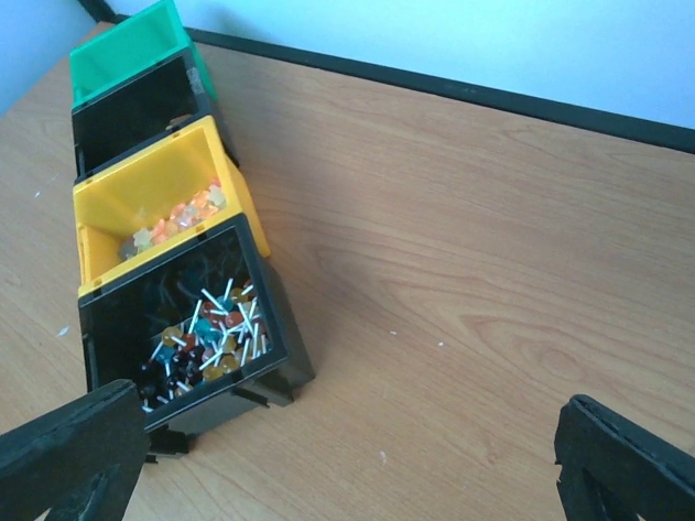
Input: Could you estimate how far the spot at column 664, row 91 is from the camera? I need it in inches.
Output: Maybe 13.1 in.
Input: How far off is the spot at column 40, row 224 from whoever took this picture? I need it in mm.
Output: I'd say 504 mm.
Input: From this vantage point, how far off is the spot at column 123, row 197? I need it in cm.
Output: About 40.0 cm from the camera.
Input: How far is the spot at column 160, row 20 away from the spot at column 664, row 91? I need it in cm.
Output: About 52.5 cm.
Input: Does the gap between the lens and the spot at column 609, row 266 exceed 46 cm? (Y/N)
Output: N.
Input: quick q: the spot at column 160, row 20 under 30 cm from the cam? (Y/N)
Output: N.
